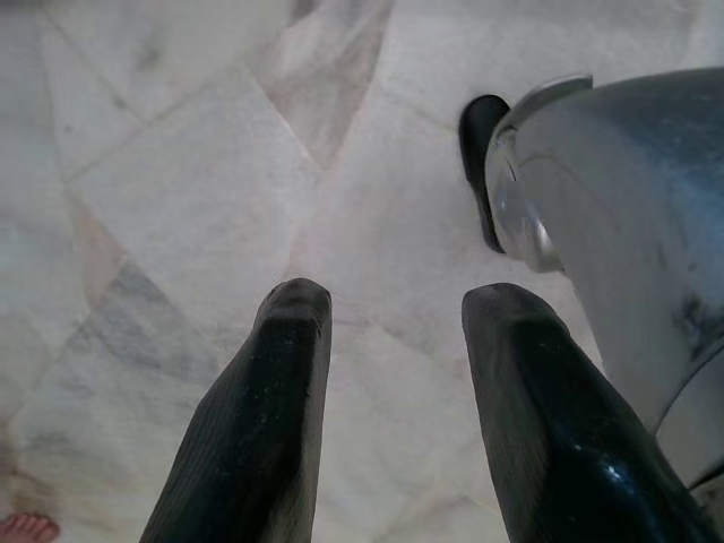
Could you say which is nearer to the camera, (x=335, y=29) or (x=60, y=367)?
(x=335, y=29)

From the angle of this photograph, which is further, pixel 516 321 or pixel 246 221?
pixel 246 221

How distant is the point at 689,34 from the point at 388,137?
0.365 m

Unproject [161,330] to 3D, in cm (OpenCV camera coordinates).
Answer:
(-30.3, 8.9, 67.8)

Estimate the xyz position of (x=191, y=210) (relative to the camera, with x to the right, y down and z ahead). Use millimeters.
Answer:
(-237, -82, 624)

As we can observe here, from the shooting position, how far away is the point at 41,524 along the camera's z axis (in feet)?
2.710

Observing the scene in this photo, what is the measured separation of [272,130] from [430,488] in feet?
1.912

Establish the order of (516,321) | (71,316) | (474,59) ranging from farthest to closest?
1. (71,316)
2. (474,59)
3. (516,321)

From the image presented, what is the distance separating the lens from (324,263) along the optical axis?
2.070ft

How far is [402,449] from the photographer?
2.309 feet

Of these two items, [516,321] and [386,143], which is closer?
[516,321]

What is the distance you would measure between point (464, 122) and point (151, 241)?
451 mm

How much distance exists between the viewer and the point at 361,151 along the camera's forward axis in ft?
1.928

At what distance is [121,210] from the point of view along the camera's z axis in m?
0.631

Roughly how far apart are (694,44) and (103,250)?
79.9 cm

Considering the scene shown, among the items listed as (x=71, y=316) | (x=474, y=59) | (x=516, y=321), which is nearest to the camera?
(x=516, y=321)

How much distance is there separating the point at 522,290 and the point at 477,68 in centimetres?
53.5

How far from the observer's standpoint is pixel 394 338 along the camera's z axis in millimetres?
654

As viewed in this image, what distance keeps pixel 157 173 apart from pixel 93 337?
279 mm

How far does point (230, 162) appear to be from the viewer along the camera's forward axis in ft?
1.977

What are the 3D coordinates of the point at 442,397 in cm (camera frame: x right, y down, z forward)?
(11.3, 18.6, 67.4)

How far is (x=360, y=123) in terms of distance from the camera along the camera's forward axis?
0.579 metres

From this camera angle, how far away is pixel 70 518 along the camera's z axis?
32.66 inches
